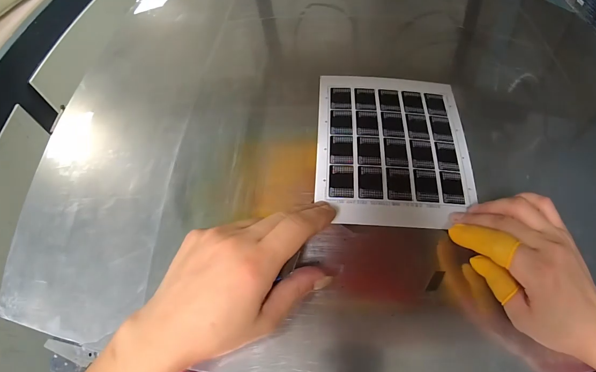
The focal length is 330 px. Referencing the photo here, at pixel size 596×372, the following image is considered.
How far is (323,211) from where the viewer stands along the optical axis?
233mm

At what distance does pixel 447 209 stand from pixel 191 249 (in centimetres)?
21.4

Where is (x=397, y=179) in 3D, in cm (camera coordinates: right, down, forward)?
(8.9, -0.8, 28.7)

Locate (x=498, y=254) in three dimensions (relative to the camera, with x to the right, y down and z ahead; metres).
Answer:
(0.141, 0.041, 0.195)

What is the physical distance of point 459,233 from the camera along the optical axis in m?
0.232

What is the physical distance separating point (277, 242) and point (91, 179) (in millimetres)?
262

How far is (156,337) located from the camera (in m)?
0.181

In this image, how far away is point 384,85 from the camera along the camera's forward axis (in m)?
0.348

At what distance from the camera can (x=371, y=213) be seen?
270 millimetres

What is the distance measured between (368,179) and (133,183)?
23.5cm

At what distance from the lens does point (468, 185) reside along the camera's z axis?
0.277 m

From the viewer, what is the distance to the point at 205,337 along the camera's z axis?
18.4 centimetres

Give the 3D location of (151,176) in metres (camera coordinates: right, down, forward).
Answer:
(-0.150, -0.013, 0.315)

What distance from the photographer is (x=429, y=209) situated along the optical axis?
0.269 m

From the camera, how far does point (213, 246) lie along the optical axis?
0.663ft
